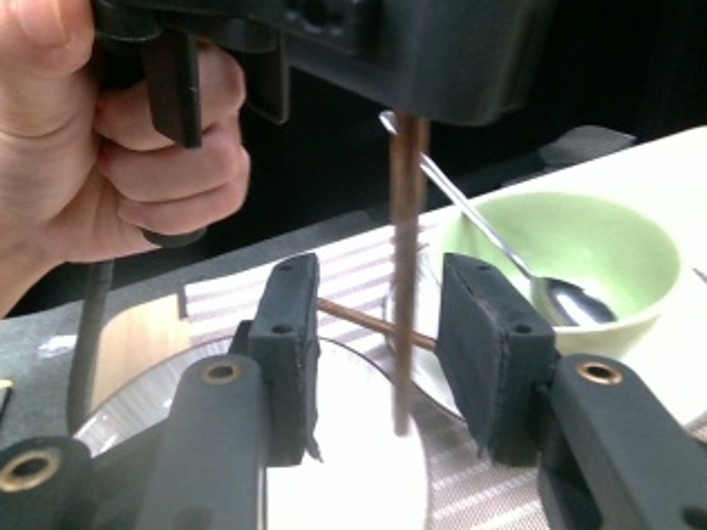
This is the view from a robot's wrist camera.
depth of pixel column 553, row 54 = 146.2 cm
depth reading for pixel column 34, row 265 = 20.7 cm
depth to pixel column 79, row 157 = 16.1 cm
